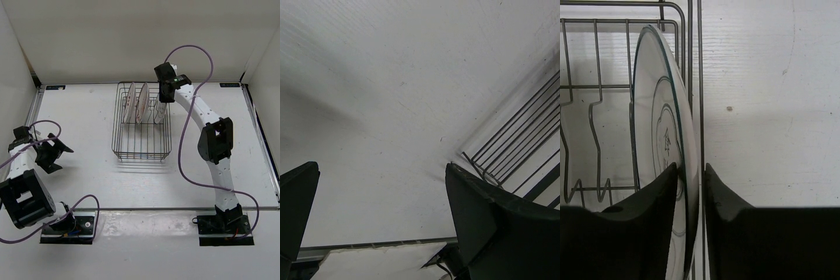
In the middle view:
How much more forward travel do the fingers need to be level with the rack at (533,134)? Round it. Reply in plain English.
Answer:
Close to 23 centimetres.
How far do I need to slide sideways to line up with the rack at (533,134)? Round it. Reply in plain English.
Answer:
30 centimetres right, more or less.
